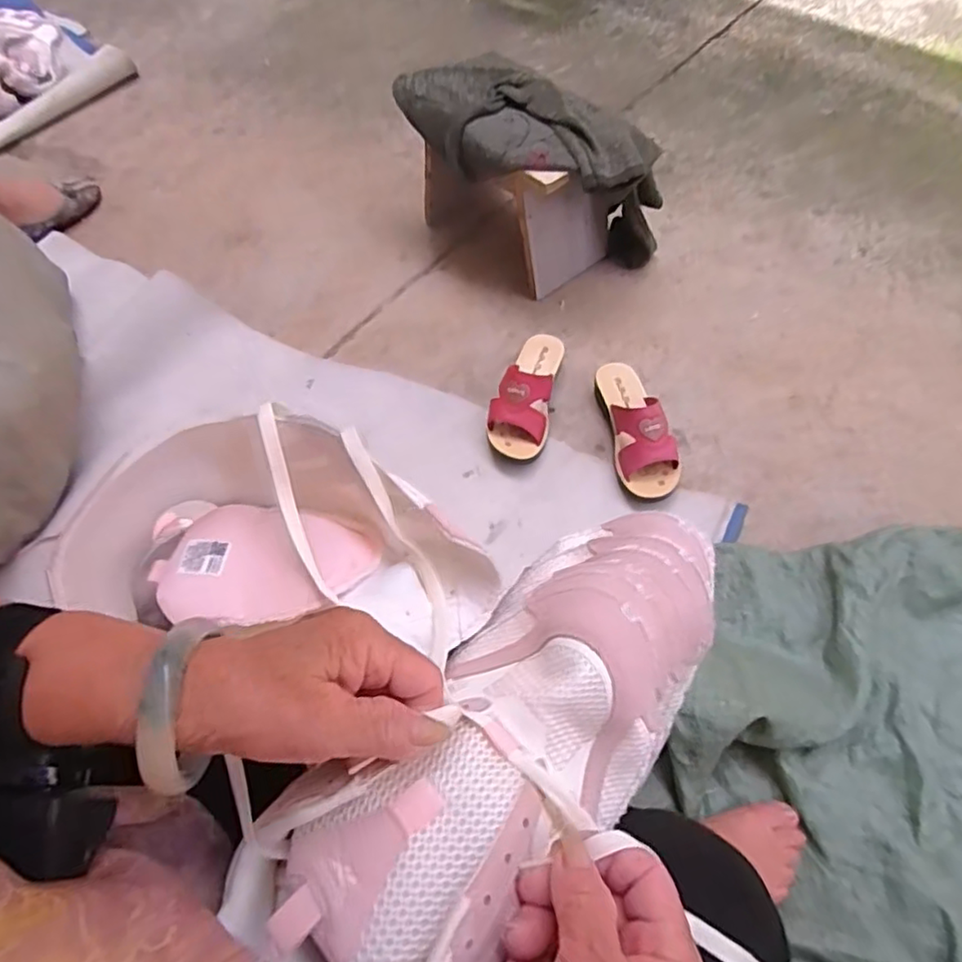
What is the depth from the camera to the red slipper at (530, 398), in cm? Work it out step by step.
Edges: (536, 334), (510, 459)
Actual size across the view: about 18.8 cm
Apparent size = sqrt((536 - 510)^2 + (459 - 334)^2) = 128 px
Focal length: about 640 px
Distance = focal length * actual size / apparent size = 640 * 18.8 / 128 = 94.0 cm
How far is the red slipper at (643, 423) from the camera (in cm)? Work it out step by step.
Edges: (622, 362), (656, 500)
Actual size across the view: about 20.1 cm
Apparent size = sqrt((656 - 622)^2 + (500 - 362)^2) = 142 px
Distance = focal length * actual size / apparent size = 640 * 20.1 / 142 = 90.6 cm
